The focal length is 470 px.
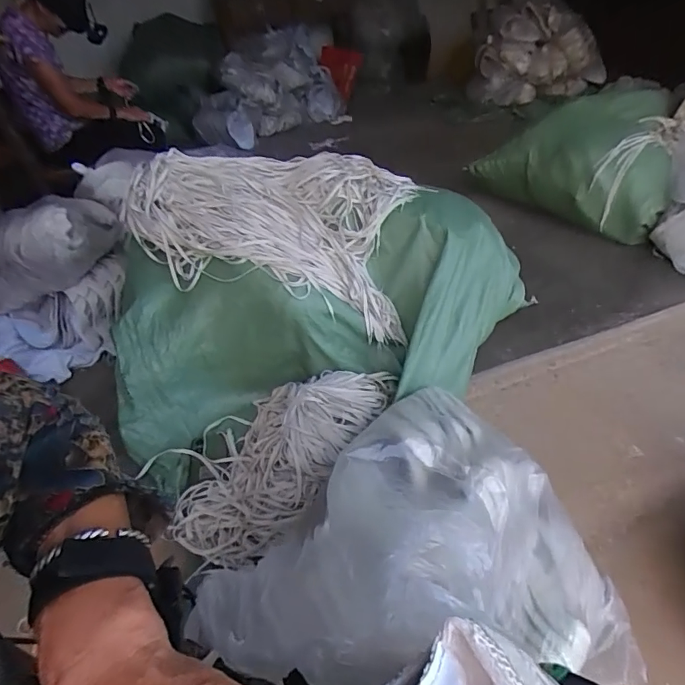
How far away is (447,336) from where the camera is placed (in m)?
0.982

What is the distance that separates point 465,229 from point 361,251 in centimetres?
23.4

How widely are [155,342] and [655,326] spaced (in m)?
1.233

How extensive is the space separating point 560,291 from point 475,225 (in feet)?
1.310

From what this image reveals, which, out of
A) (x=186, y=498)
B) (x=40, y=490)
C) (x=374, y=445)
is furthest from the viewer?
(x=186, y=498)

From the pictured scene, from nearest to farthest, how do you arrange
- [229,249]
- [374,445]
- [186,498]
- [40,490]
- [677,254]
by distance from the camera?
1. [40,490]
2. [374,445]
3. [186,498]
4. [229,249]
5. [677,254]

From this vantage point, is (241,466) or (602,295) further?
(602,295)

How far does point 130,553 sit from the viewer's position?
0.871 feet

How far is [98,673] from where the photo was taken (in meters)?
0.209

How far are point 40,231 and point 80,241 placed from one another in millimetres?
87

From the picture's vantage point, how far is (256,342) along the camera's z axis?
100.7cm

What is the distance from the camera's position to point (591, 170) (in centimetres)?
156.2

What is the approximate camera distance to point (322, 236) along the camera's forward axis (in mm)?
1032

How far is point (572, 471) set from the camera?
87.8 centimetres

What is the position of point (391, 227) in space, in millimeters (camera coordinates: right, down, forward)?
(107, -253, 1030)

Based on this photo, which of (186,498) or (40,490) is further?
(186,498)

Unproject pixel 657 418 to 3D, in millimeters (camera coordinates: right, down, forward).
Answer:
(654, 158, 970)

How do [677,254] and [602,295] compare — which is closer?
[602,295]

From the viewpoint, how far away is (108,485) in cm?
29.5

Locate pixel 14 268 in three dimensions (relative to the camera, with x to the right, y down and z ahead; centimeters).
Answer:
(-85.8, -19.3, 122.4)

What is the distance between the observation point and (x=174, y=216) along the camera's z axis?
1.030 m

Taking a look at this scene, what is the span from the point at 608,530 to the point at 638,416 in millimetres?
293

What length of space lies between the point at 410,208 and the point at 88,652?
963 millimetres
